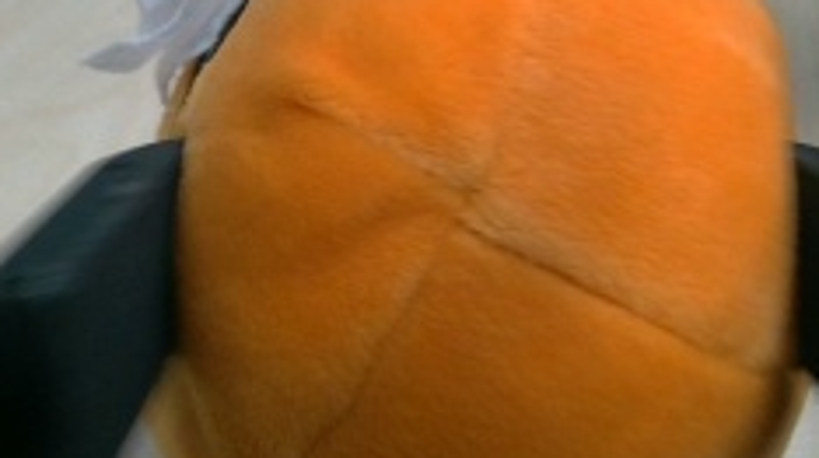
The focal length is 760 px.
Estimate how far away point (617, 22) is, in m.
0.079
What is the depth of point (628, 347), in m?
0.072
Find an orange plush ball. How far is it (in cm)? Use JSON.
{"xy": [481, 372], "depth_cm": 7.3}
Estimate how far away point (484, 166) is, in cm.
7.5
